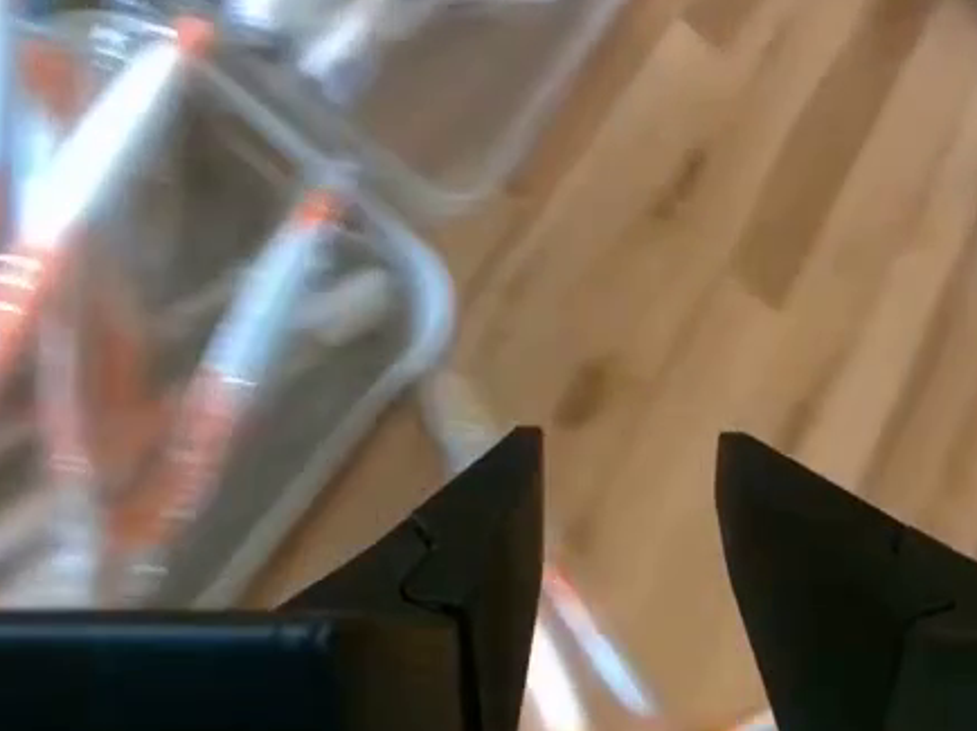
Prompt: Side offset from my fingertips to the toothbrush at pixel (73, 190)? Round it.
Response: left 0.14 m

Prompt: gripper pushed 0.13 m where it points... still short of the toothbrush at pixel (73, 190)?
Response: no

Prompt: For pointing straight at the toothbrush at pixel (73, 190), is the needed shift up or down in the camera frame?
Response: up

